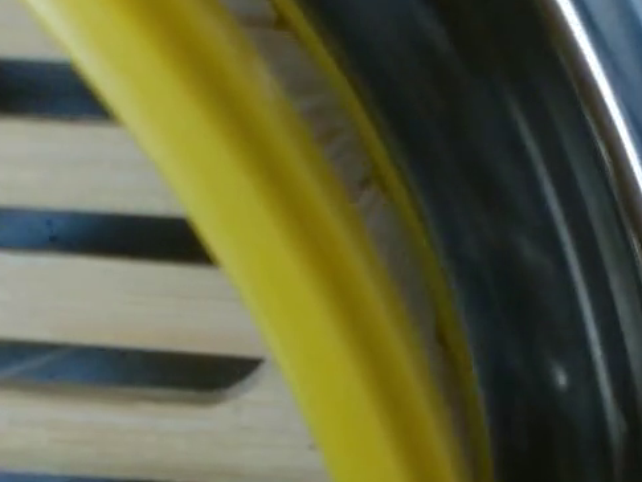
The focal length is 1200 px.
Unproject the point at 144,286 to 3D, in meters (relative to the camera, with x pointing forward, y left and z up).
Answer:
(0.140, 0.020, -0.005)

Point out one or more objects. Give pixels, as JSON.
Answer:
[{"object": "pot wall", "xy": [600, 281]}]

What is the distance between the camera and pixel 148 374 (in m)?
0.15

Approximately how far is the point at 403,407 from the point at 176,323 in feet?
0.20

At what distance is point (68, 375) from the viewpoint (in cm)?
15.2

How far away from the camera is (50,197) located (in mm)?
139

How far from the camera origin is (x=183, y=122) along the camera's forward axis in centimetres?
7.8

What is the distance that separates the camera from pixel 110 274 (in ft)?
0.46

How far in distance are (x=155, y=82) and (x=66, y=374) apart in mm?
82

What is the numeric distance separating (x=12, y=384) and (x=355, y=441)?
7.9 cm

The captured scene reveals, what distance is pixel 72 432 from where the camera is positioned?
14.8 cm

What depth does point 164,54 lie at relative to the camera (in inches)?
3.07

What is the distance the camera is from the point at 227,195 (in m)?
0.08

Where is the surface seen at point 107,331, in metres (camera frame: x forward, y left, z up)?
(0.143, 0.025, -0.011)
